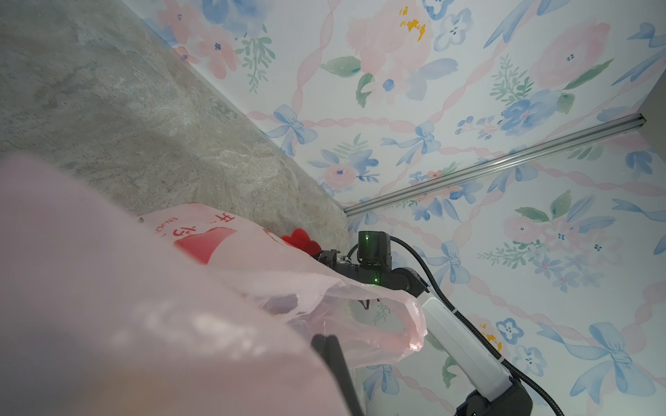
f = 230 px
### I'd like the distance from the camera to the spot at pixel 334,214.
The camera is 91.1 cm from the spot at pixel 334,214.

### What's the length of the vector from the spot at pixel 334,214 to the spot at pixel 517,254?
Straight line: 61.3 cm.

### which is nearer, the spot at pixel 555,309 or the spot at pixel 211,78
The spot at pixel 211,78 is closer to the camera.

